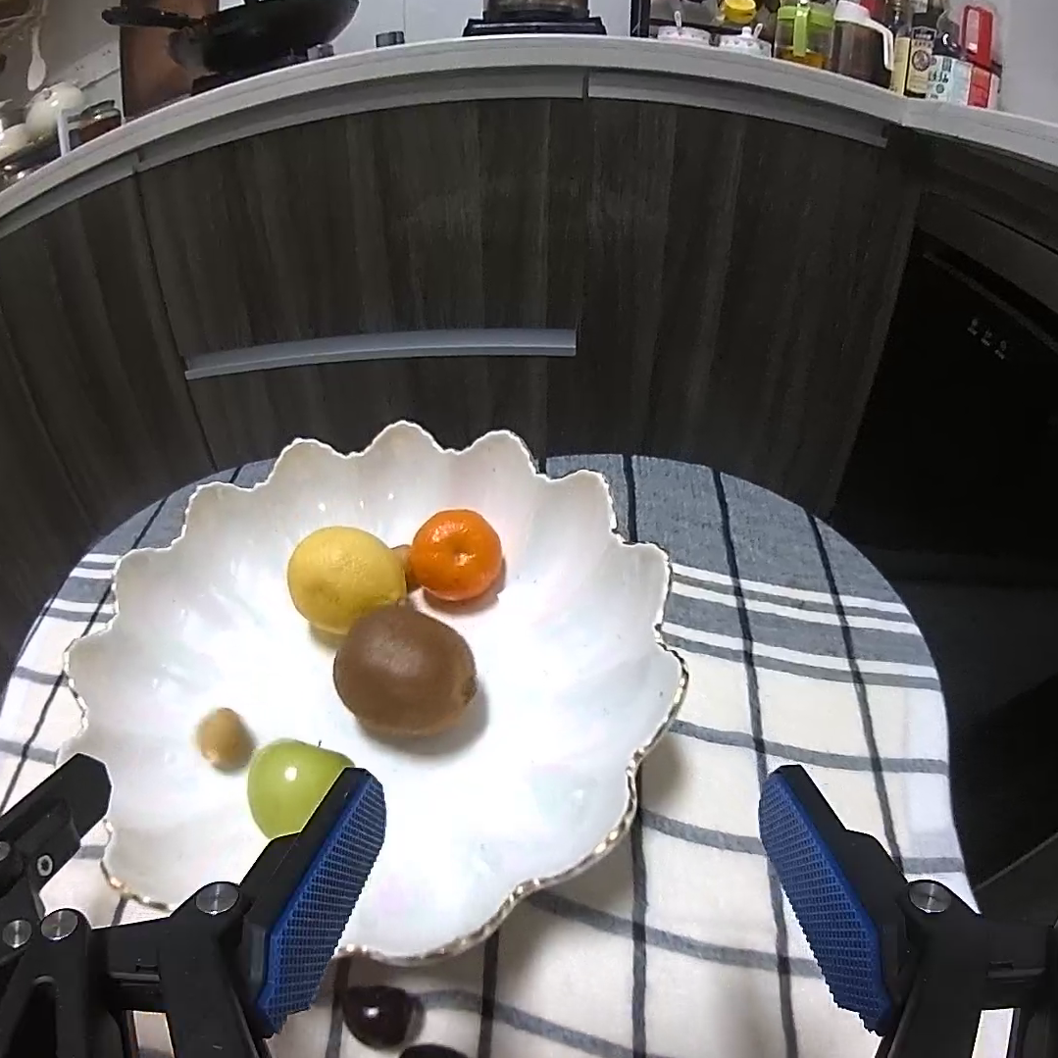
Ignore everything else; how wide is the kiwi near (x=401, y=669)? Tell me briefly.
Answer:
My estimate is 2 inches.
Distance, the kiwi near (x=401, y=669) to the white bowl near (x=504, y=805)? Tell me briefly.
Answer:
Roughly 3 inches in a straight line.
